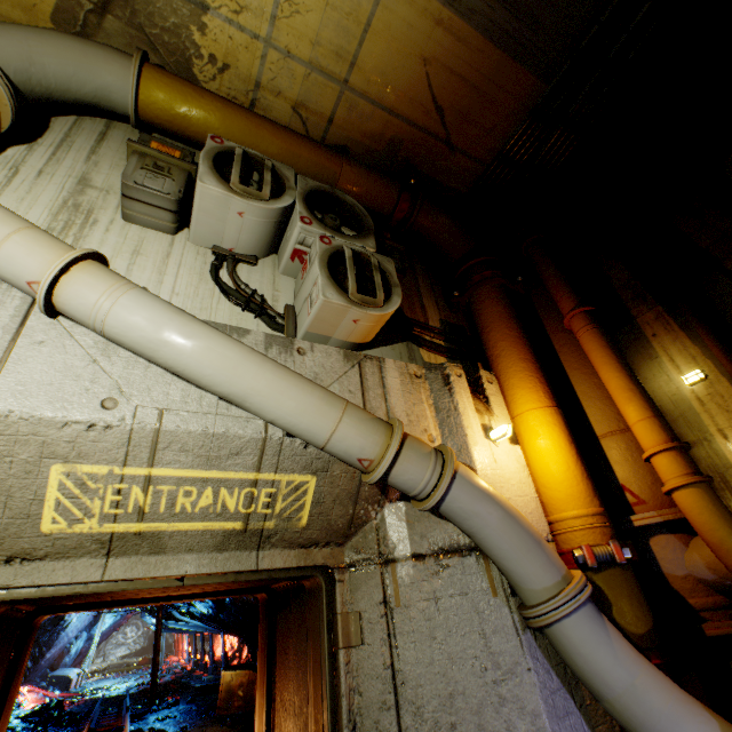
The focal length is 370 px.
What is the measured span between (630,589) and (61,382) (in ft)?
12.8

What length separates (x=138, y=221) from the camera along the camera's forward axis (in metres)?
3.12

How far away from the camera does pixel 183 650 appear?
78.9 feet

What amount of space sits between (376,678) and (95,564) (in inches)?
72.1

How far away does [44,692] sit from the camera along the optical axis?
15.7m

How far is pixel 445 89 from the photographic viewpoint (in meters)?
4.30

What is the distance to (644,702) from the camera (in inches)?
74.1

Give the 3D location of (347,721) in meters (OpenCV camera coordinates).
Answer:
(-0.11, 2.15, 2.21)

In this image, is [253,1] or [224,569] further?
[253,1]

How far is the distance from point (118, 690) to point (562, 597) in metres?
23.0

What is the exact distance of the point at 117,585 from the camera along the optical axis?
2139mm

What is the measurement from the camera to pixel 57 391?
195cm

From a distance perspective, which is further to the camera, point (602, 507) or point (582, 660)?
point (602, 507)

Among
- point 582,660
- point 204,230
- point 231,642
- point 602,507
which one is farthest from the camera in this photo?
point 231,642

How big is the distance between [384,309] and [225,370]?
1.48 m

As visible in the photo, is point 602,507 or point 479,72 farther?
point 479,72

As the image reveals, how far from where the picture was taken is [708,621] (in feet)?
8.87

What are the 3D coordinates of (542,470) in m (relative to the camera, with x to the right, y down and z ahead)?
(1.54, 0.91, 3.18)

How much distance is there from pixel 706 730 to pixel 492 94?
223 inches

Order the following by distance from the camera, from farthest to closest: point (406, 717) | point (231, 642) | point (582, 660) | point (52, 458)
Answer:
point (231, 642) > point (406, 717) > point (582, 660) > point (52, 458)

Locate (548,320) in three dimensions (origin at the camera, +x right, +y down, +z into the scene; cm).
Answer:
(217, -54, 435)

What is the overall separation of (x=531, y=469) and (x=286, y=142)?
4.05 metres

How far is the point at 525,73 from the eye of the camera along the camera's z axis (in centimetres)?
425
